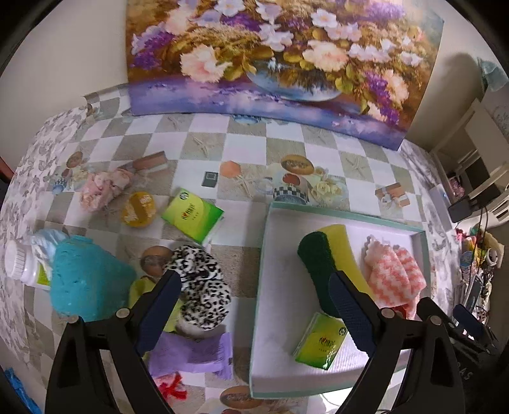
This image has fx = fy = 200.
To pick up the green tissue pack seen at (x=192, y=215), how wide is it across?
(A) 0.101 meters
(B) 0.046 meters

B

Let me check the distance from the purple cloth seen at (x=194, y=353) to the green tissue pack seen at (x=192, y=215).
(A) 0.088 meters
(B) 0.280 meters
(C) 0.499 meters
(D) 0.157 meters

D

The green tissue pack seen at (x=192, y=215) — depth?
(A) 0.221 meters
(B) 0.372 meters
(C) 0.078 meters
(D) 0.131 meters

A

